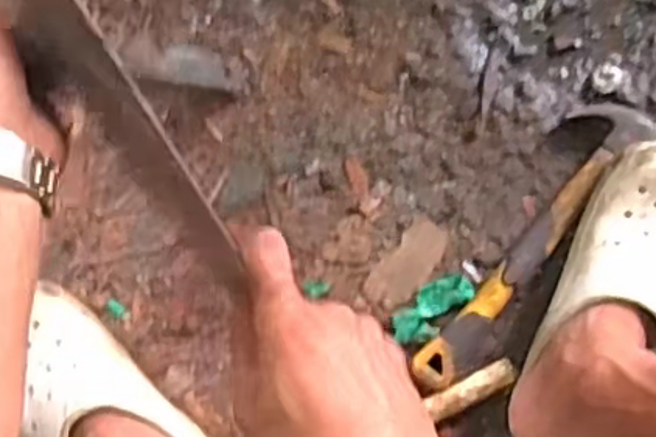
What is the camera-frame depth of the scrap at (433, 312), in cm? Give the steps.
Opposite edges: (395, 341), (467, 274)
True size parallel to the image plane ~ 8.0 cm
Size in pixels = sqrt((467 - 395)**2 + (341 - 274)**2) = 98 px
Focal length ~ 880 px
Distance = focal length * true size / size in pixels = 880 * 8.0 / 98 = 71.8 cm
